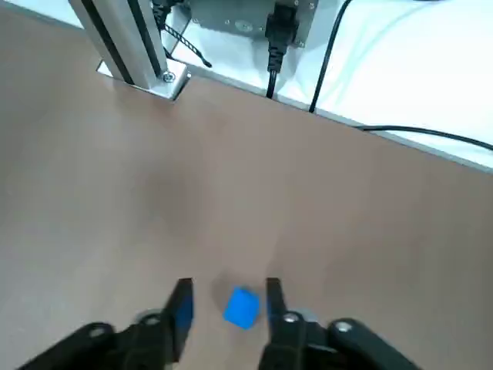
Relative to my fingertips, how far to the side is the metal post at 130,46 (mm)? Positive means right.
-79

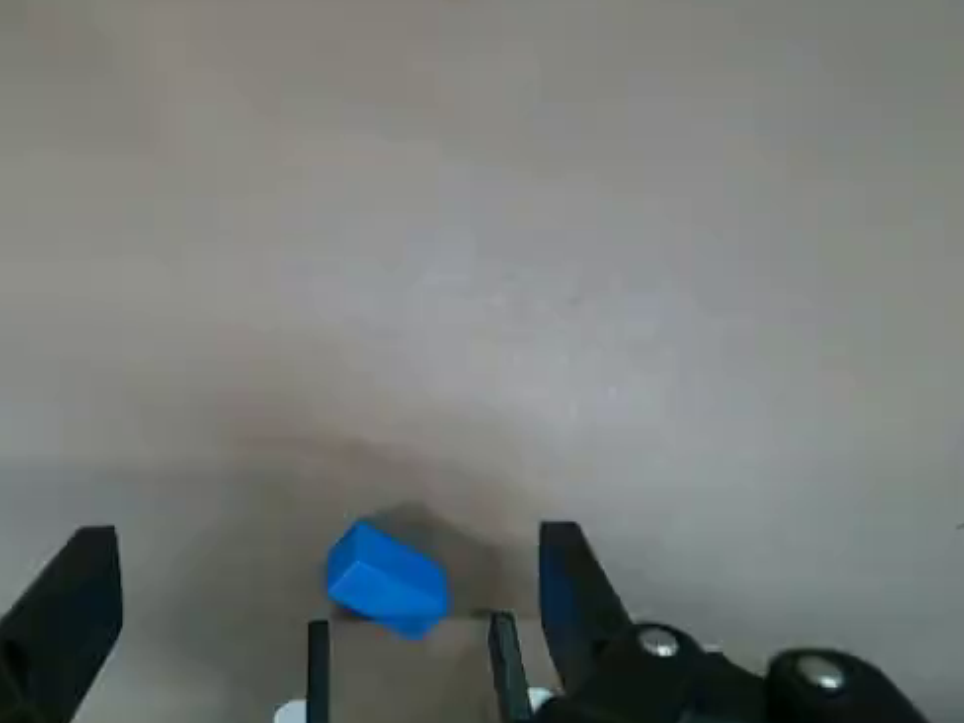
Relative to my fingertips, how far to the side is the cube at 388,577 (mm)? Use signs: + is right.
+11

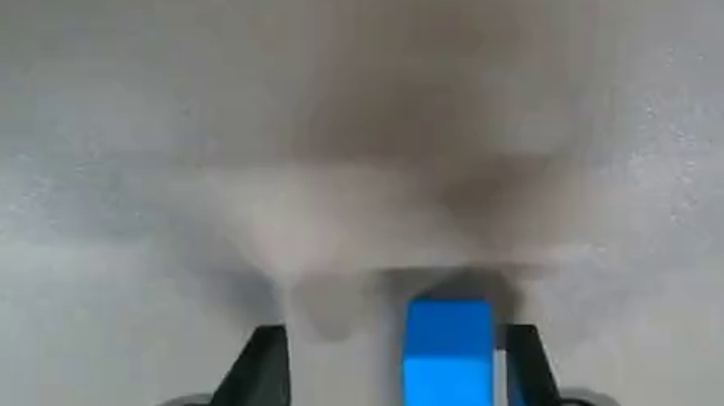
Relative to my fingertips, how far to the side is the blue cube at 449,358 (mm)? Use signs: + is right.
+11

